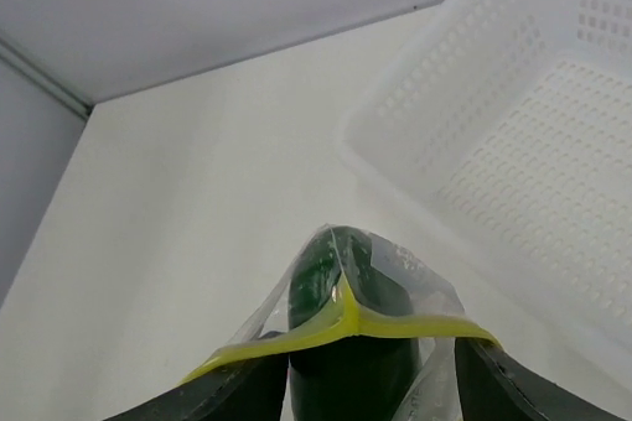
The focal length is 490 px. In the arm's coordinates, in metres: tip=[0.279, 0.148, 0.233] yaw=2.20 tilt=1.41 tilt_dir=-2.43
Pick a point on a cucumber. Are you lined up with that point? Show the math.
Cucumber: pixel (345, 405)
Spot straight below the gripper: (368, 338)
Offset right in the image ≈ -0.003 m
Offset up in the image ≈ -0.023 m
Image right, in the arm's axes = (cos(yaw), sin(yaw)) = (cos(2.20), sin(2.20)) = (-0.589, 0.808)
Image up, in the arm's axes = (-sin(yaw), cos(yaw)) = (-0.808, -0.589)
Move = offset right × image right + offset up × image up = -0.003 × (-0.589, 0.808) + (-0.023) × (-0.808, -0.589) = (0.020, 0.011) m
Goal = tip + move = (0.279, 0.148) + (0.020, 0.011) = (0.299, 0.159) m
Distance to move = √(0.020² + 0.011²) = 0.023 m
Lined up (within 0.02 m)? 0.023 ≥ 0.02, so no
